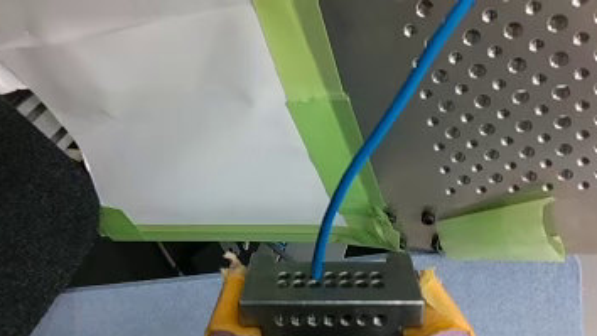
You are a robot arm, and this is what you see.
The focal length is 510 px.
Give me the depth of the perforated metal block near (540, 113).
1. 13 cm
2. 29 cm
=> 2
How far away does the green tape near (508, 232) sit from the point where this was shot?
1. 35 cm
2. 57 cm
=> 1
